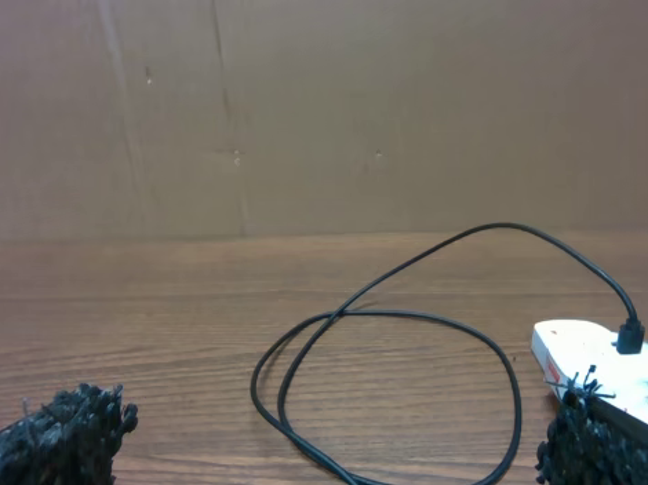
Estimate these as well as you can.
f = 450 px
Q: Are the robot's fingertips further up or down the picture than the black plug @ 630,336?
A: down
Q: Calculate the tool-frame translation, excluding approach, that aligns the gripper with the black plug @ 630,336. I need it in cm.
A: right 18.6 and down 10.2
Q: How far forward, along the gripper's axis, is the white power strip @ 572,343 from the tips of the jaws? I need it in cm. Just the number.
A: 20.1
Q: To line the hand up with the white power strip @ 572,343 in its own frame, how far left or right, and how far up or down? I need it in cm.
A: right 17.2 and down 13.3
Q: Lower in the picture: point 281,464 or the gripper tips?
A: point 281,464
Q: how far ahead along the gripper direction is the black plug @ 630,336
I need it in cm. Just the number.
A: 16.6
